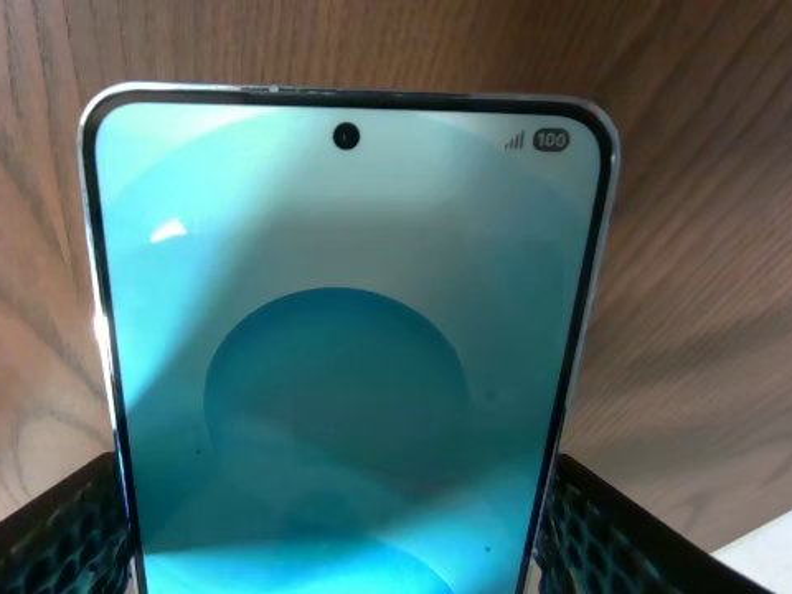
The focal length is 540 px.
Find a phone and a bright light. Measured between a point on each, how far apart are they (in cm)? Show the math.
Phone: pixel (347, 233), depth: about 7.0 cm
Bright light: pixel (170, 230), depth: about 7.2 cm
Gap in the image plane: about 2.4 cm
Depth gap = 7.2 - 7.0 = 0.2 cm
Straight-line distance = sqrt(gap in the image plane^2 + depth gap^2) = sqrt(2.4^2 + 0.2^2) = 2.4 cm
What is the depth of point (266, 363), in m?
0.078
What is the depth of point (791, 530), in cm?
46.6
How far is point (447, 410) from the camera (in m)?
0.080
